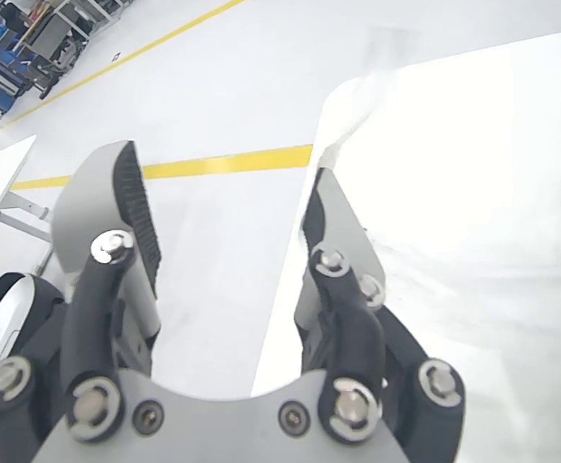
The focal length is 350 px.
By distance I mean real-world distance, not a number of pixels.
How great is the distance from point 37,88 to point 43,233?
310.6cm

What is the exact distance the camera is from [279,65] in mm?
1632

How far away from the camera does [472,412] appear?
13.13 inches

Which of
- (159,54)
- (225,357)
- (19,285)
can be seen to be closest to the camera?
(225,357)

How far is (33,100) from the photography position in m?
4.036

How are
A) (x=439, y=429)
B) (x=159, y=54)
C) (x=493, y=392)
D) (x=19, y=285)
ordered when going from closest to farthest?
(x=439, y=429) < (x=493, y=392) < (x=19, y=285) < (x=159, y=54)

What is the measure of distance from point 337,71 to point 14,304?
70.09 inches

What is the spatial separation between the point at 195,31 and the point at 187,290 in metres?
1.932

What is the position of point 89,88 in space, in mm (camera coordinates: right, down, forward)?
(-1898, -1411, 3020)

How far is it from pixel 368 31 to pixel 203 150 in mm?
922

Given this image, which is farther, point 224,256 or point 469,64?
point 224,256

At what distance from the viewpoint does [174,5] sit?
9.005ft

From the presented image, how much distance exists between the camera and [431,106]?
45.8 centimetres

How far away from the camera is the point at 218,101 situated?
5.824ft

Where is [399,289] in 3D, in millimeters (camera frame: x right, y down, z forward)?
(124, 60, 400)

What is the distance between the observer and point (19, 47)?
11.636 ft

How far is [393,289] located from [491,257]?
9.7 centimetres

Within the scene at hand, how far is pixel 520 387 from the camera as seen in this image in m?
0.323

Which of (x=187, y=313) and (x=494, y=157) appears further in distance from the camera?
(x=187, y=313)

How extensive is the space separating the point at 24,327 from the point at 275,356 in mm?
1533

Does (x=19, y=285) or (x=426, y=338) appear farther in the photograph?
(x=19, y=285)

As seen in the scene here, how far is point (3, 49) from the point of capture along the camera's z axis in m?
3.767

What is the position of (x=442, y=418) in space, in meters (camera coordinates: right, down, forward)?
(0.032, 0.037, 0.079)
